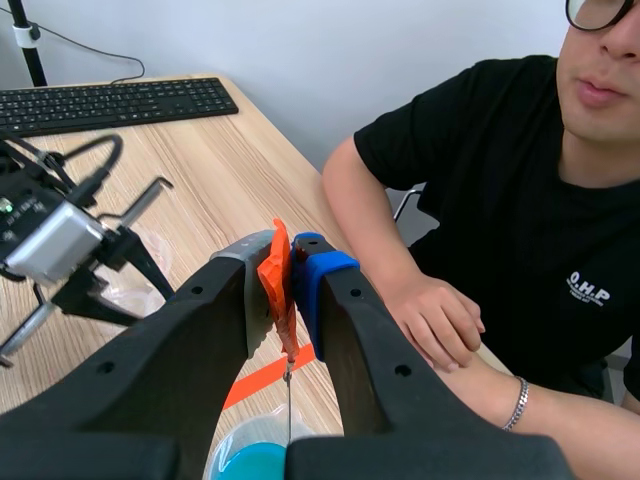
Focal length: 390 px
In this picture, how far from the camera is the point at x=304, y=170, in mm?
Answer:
694
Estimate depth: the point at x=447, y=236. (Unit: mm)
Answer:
654
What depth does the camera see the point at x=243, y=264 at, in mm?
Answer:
99
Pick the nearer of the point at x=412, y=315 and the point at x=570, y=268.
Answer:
point at x=412, y=315
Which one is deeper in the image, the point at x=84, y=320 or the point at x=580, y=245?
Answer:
point at x=580, y=245
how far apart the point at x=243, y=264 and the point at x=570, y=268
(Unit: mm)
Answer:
536
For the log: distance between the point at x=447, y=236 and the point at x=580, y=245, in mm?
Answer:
201
